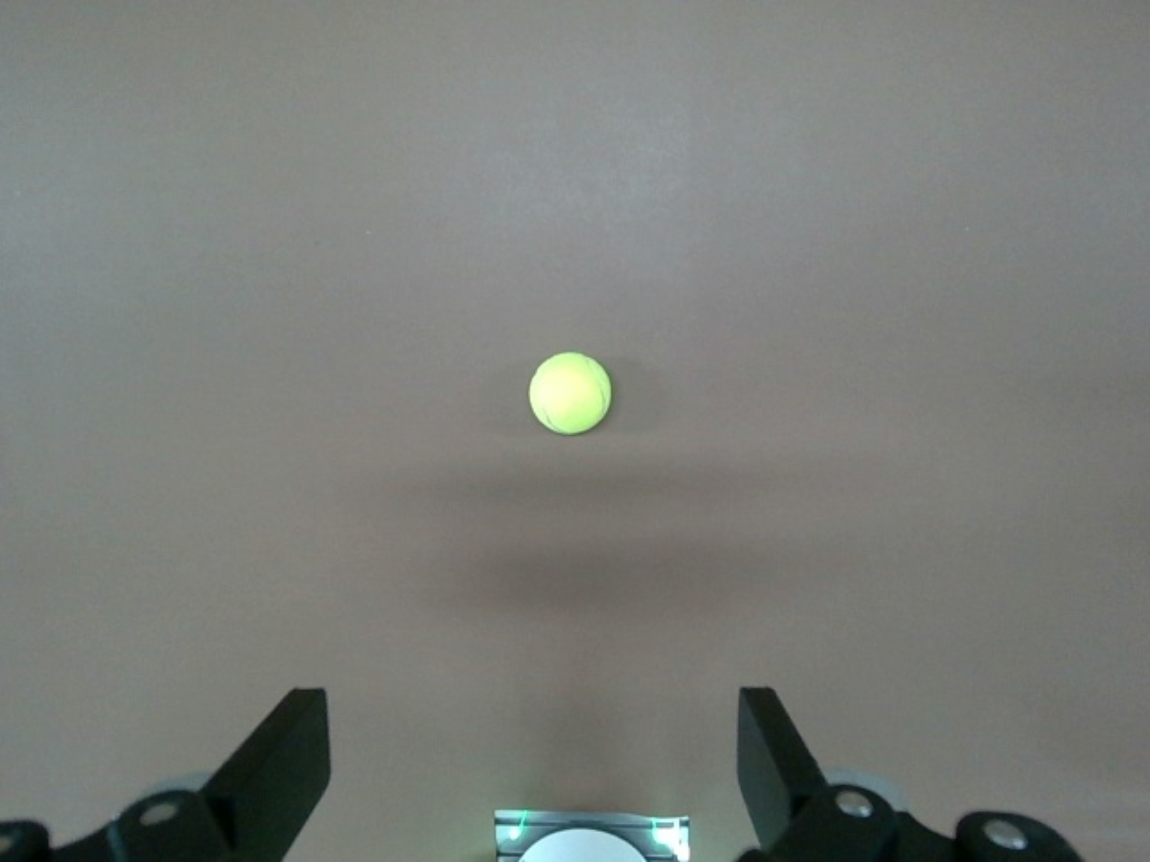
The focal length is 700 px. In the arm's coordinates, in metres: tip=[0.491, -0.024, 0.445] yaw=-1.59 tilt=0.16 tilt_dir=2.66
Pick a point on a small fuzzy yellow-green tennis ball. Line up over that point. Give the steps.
Small fuzzy yellow-green tennis ball: pixel (568, 394)
Where the gripper would land: (604, 397)
Offset right in the image ≈ -0.029 m
Offset up in the image ≈ 0.004 m
Image right, in the arm's axes = (cos(yaw), sin(yaw)) = (cos(-1.59), sin(-1.59)) = (-0.019, -1.000)
Image up, in the arm's axes = (-sin(yaw), cos(yaw)) = (1.000, -0.019)
Move = offset right × image right + offset up × image up = -0.029 × (-0.019, -1.000) + 0.004 × (1.000, -0.019) = (0.005, 0.029) m
New position = tip + move = (0.491, -0.024) + (0.005, 0.029) = (0.496, 0.005) m
Length of the move = √(0.005² + 0.029²) = 0.029 m
Lined up already (within 0.02 m)? 0.029 ≥ 0.02, so no
